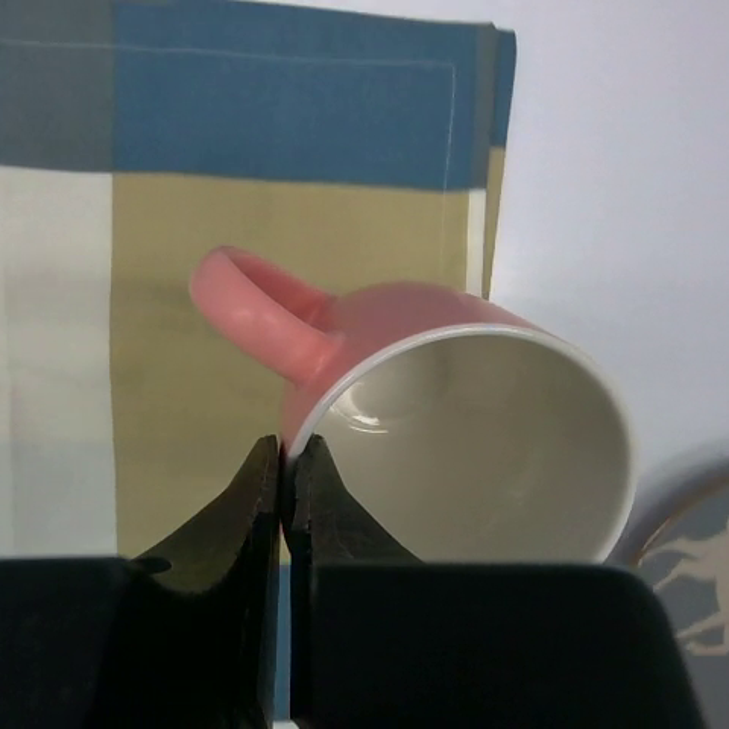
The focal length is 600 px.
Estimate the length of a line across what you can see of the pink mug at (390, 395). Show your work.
Real span ≈ 12.2 cm
Edges: (190, 289), (625, 519)
Span in pixels = √((625 − 190)² + (519 − 289)²) = 492 px
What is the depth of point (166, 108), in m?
0.288
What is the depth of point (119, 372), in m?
0.299
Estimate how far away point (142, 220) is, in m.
0.293
